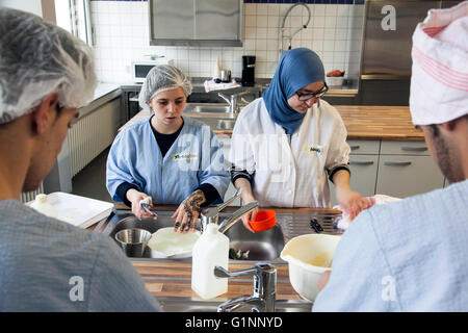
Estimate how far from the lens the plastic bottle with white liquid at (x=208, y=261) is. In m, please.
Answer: 1.962 m
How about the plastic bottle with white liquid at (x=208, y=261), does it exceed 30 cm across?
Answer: No
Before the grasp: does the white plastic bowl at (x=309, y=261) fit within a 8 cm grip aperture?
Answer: No
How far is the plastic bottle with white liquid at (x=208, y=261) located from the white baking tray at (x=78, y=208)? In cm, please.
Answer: 71.8 cm
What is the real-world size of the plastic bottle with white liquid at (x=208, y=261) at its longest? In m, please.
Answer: 0.224 m
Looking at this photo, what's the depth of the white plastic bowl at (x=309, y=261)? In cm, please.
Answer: 208.8 cm
